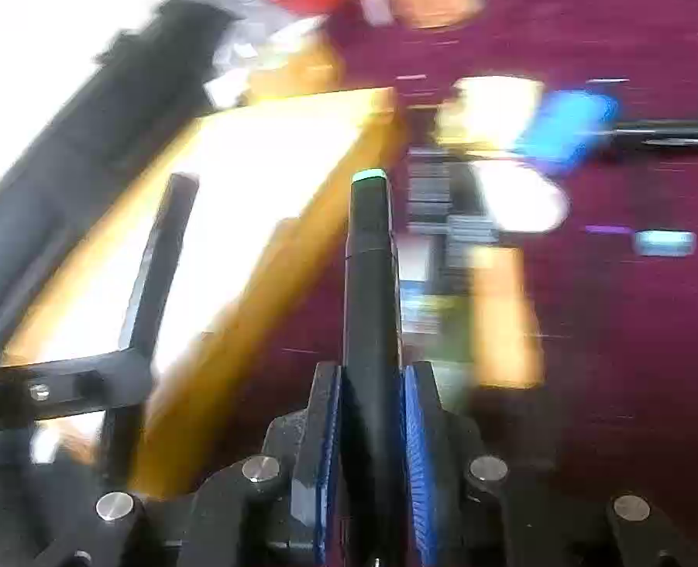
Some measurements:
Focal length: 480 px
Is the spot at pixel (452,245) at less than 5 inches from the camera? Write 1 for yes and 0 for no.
0

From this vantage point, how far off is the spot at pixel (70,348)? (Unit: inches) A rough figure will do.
About 14 inches.

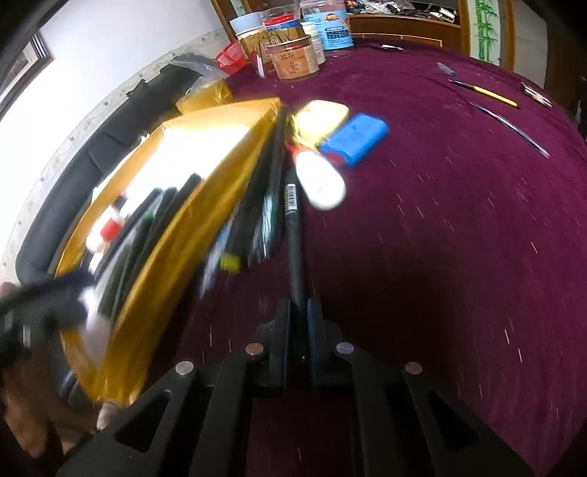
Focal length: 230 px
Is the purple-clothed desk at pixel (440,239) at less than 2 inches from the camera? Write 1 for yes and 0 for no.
0

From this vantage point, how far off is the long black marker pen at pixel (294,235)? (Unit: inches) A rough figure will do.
About 6 inches.

